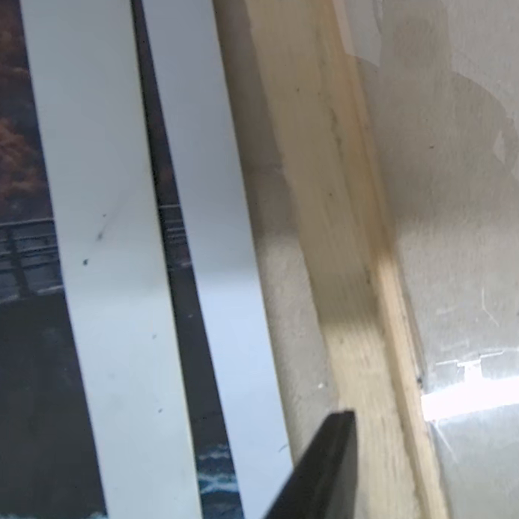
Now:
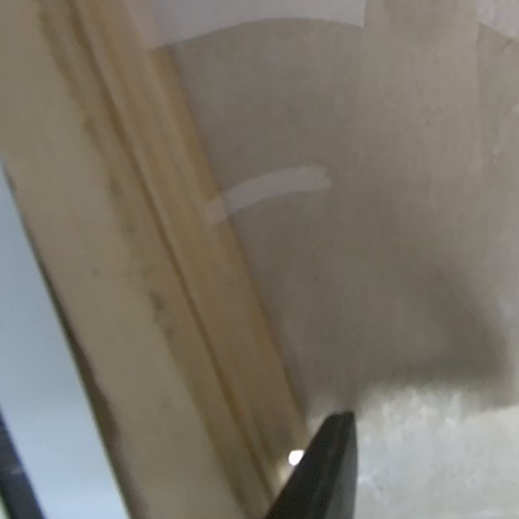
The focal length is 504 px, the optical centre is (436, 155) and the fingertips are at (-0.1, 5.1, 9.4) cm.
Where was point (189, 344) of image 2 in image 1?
[350, 156]
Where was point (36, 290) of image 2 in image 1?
[225, 122]
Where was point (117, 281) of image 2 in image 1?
[311, 98]
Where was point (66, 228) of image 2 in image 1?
[282, 56]
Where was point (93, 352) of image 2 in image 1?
[285, 150]
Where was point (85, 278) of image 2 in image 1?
[290, 93]
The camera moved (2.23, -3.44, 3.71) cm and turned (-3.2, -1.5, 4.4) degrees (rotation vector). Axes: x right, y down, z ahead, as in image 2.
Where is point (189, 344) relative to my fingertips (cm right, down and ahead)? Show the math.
Same point in image 1: (350, 156)
Lens distortion: small
Corrected for the turn = (350, 156) rotated by (3.2, 1.5, -4.4) degrees = (363, 134)
Shift in y = 134 - 344 = -210 px
Pixels from centre = 134 - 155 = -21 px
Depth = (focal length * move down - pixels from centre * move ahead) / shift = (504 * (-3.44) - (-21) * 3.71) / (-210) = (-1733.76 - (-77.91)) / (-210) = -1655.85 / (-210) = 7.9 cm
Right of the camera: about -3.9 cm
Down from the camera: about 2.8 cm
From the fingertips = (right, down, depth) - fingertips = (-3.9, 2.8, 7.9) - (-0.1, 5.1, 9.4) = (-3.8, -2.3, -1.5) cm
Is that point where the fingertips would close? no
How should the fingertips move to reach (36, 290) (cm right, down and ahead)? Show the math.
Same point in image 1: (225, 122)
Lens distortion: small
Corrected for the turn = (225, 122) rotated by (3.2, 1.5, -4.4) degrees = (237, 110)
Shift in x = 237 - 36 = 201 px
Pixels from centre = 237 - 436 = -199 px
Depth = (focal length * move right - pixels from centre * move ahead) / shift = (504 * 2.23 - (-199) * 3.71) / 201 = (1123.92 - (-738.29)) / 201 = 1862.21 / 201 = 9.3 cm
Right of the camera: about -7.4 cm
Down from the camera: about 2.3 cm
From the fingertips = (right, down, depth) - fingertips = (-7.4, 2.3, 9.3) - (-0.1, 5.1, 9.4) = (-7.3, -2.8, -0.1) cm
Is that point where the fingertips would close? no
